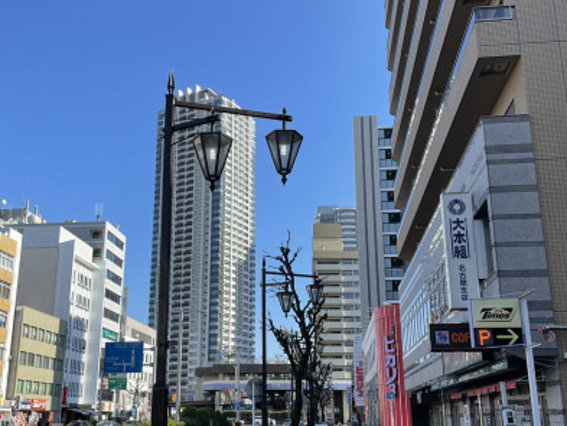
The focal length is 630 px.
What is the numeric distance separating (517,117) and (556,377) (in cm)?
701

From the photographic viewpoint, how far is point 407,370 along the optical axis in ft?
124

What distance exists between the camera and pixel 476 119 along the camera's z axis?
2277 cm

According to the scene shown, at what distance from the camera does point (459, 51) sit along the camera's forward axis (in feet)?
78.1

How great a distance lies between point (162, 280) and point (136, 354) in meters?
47.4

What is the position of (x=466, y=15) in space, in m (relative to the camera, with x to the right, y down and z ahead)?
(6.57, -7.10, 23.20)

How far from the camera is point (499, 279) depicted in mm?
16443

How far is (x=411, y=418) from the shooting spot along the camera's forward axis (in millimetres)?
40735

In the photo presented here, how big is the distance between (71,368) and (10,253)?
18762 millimetres

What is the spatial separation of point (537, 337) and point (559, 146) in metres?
5.46

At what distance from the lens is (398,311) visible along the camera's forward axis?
4390 centimetres

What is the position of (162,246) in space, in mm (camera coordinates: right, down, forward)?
(-1382, 379, 7092)

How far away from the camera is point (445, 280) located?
74.1ft

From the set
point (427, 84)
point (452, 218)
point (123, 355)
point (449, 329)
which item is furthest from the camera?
point (123, 355)

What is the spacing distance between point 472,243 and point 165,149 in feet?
42.3

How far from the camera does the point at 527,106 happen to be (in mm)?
18061

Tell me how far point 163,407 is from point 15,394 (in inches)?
2533

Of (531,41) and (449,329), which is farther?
(531,41)

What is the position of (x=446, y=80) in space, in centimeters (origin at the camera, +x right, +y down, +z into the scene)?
(686, -560, 2714)

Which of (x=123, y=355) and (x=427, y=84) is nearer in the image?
(x=427, y=84)

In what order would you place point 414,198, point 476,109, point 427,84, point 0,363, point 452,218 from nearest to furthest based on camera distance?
point 452,218 → point 476,109 → point 427,84 → point 414,198 → point 0,363

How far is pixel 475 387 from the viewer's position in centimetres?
2400

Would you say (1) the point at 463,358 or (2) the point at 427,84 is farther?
(2) the point at 427,84
